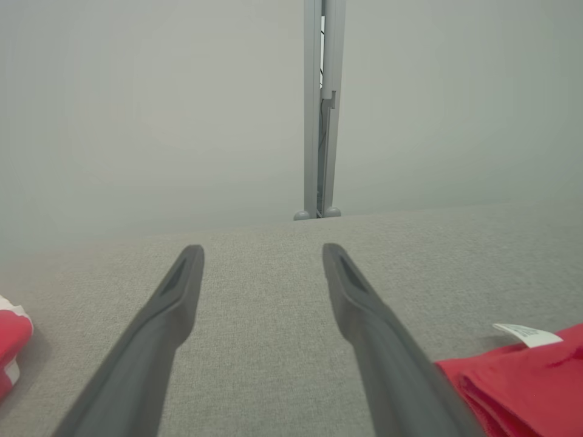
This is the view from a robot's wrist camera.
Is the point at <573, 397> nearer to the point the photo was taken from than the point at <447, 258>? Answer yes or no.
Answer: Yes.
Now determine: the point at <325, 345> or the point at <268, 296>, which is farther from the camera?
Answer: The point at <268, 296>.
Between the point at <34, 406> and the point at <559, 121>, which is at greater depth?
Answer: The point at <559, 121>.
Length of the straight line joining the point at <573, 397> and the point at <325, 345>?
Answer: 15 cm.
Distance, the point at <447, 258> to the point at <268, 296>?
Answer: 20 cm.
